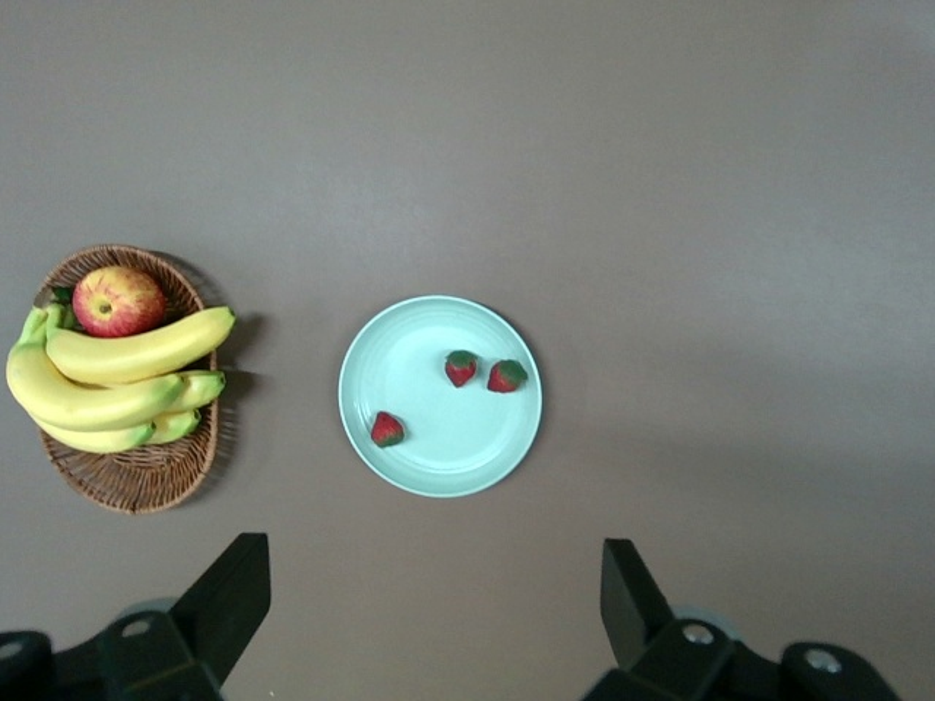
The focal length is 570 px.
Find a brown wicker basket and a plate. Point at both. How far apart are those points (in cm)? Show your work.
Brown wicker basket: pixel (132, 476), depth ≈ 61.0 cm
Plate: pixel (439, 438), depth ≈ 57.2 cm
Difference in the image plane ≈ 33.9 cm
Depth difference = 61.0 - 57.2 = 3.8 cm
Straight-line distance = √(difference in the image plane² + depth difference²) = √(33.9² + 3.8²) = 34.1 cm
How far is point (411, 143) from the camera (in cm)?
54.3
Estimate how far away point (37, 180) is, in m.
0.590
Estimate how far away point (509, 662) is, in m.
0.600
